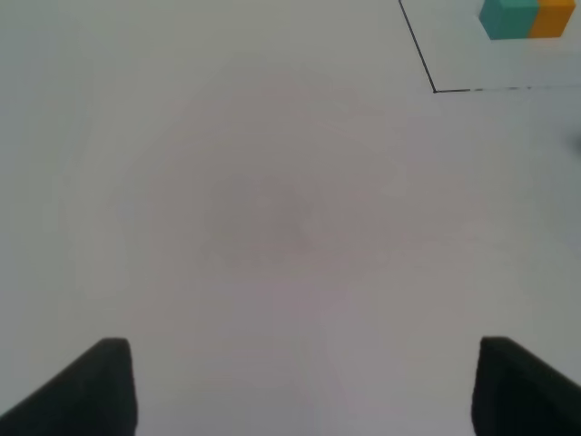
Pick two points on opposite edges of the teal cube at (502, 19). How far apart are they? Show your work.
True size ~ 5.2 cm
Endpoints: (480, 19), (534, 19)
Size in the image = 534 - 480 = 54 px
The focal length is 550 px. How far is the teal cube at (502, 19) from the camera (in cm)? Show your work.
Distance = focal length * true size / size in the image = 550 * 5.2 / 54 = 53.0 cm
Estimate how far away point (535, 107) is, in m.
0.50
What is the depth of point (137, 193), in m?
0.42
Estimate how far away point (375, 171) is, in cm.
44.7
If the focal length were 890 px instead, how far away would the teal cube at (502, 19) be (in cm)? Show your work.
Distance = focal length * true size / size in the image = 890 * 5.2 / 54 = 85.7 cm
